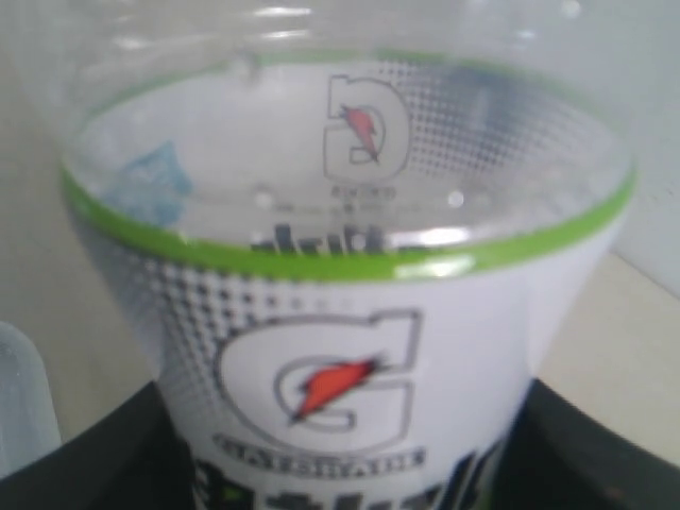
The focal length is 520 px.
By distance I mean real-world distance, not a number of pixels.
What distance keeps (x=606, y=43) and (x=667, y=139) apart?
5.0cm

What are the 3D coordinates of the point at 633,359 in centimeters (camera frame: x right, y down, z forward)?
(13.6, 5.7, 24.3)

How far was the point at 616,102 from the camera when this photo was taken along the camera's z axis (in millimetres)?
242

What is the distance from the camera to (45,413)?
0.182 m

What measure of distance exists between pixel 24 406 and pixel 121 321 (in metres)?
0.046

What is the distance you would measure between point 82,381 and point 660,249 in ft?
0.866

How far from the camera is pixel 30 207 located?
255mm

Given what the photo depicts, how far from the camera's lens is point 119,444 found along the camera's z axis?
0.224 feet

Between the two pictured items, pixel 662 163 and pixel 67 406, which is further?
pixel 662 163

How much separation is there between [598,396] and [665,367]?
4.3 cm

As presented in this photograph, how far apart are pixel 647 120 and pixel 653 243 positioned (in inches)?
2.47

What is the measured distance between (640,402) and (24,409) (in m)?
0.243

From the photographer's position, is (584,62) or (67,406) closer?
(67,406)

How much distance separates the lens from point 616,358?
242mm

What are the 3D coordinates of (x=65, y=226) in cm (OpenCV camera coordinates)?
(-12.9, -0.4, 24.9)

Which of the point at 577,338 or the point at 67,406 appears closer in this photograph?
the point at 67,406

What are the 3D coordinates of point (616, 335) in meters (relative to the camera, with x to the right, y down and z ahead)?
(0.132, 0.048, 0.251)

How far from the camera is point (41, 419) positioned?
18.1 cm

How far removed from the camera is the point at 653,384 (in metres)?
0.235

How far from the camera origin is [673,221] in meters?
0.246

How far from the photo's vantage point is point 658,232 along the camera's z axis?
0.833 feet
